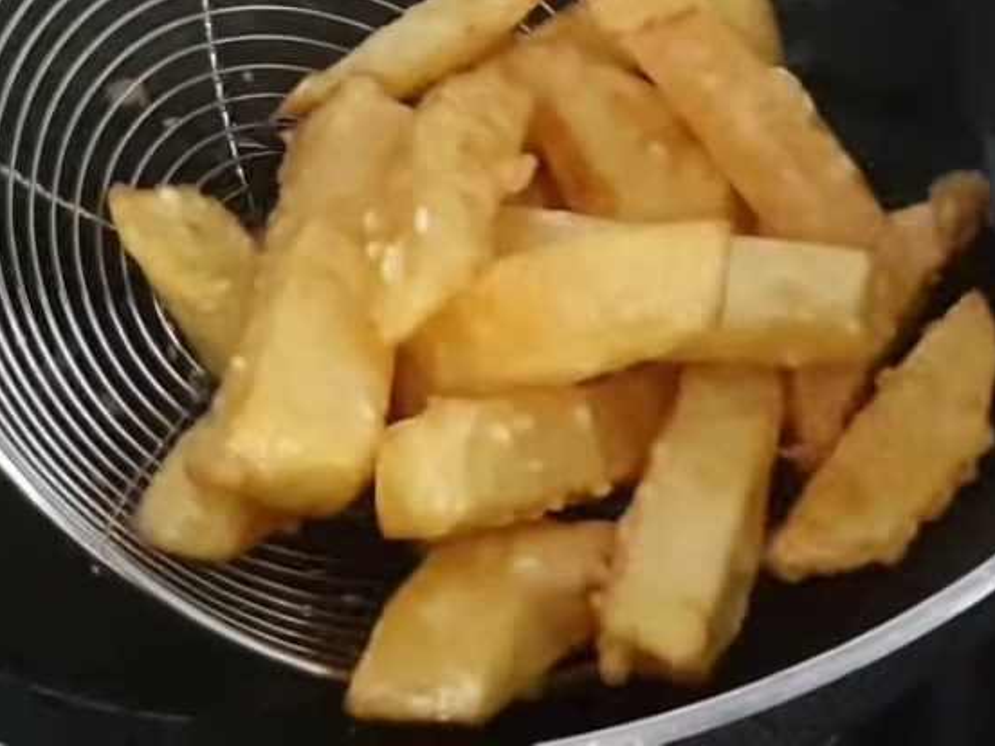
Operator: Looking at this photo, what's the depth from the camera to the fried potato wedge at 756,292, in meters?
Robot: 0.581 m
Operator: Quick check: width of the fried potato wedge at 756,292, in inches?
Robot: 0.9 in
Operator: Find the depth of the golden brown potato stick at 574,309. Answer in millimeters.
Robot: 579 mm
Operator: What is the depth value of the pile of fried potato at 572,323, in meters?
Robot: 0.579 m
